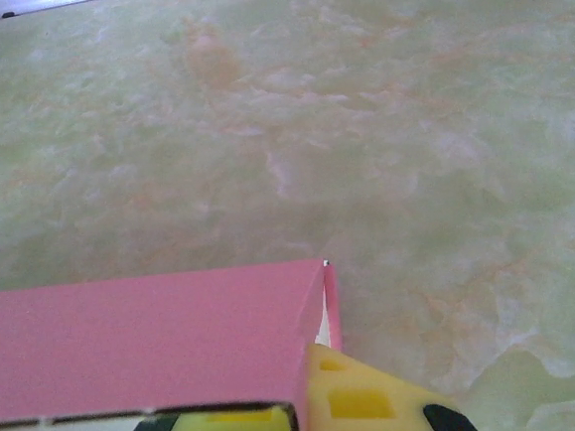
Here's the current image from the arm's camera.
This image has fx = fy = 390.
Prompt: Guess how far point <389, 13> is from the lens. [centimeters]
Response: Maybe 33.2 centimeters.

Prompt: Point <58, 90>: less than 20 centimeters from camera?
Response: nope

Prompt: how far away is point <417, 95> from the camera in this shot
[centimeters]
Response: Somewhere near 27.8 centimeters.

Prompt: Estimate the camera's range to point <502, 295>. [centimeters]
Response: Its depth is about 19.8 centimeters.

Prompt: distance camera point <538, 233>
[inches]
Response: Roughly 8.3 inches from the viewpoint.

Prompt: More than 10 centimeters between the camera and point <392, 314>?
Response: yep

